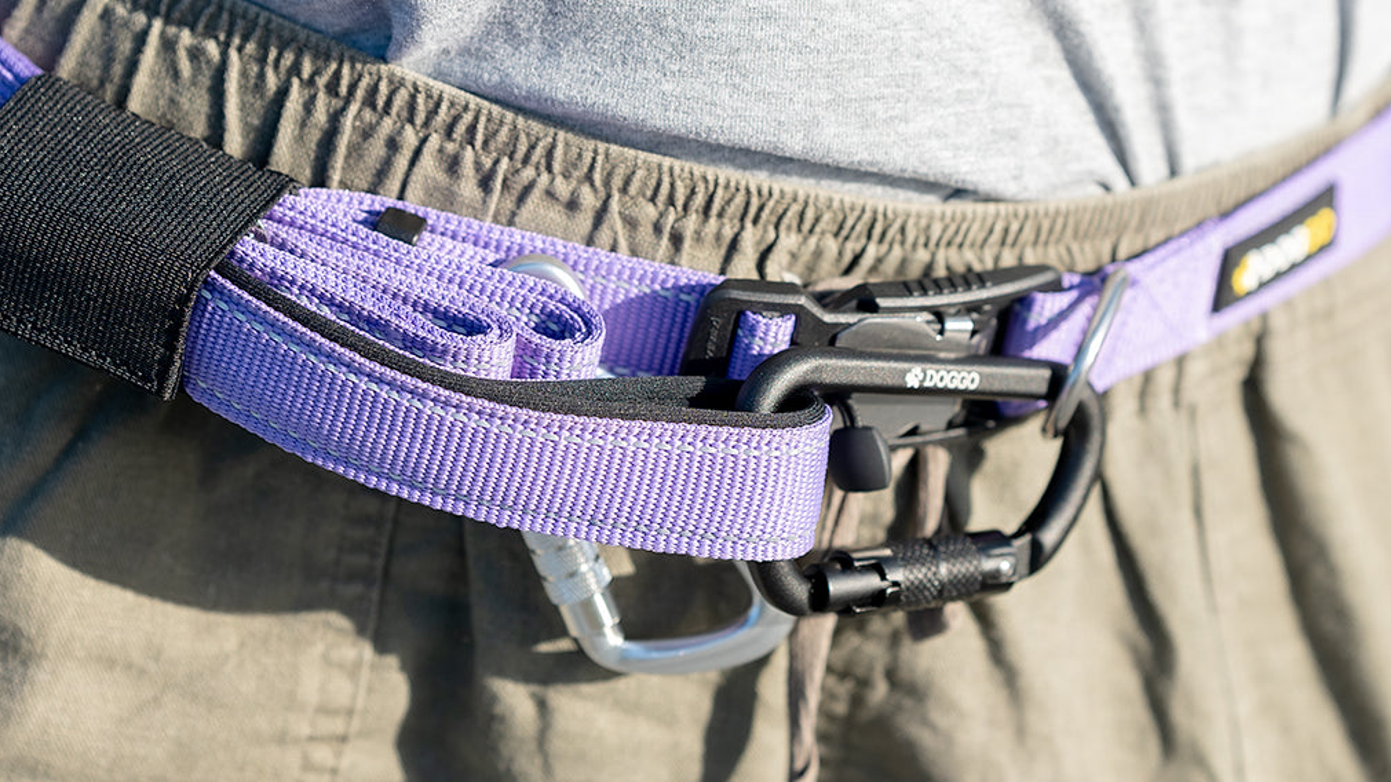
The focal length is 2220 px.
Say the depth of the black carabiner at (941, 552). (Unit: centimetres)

I'd estimate 44.5 cm.

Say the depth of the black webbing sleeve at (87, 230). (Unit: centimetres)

I'd estimate 41.1 cm.

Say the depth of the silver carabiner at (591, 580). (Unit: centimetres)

I'd estimate 43.3 cm.

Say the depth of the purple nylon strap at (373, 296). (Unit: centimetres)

I'd estimate 41.1 cm.

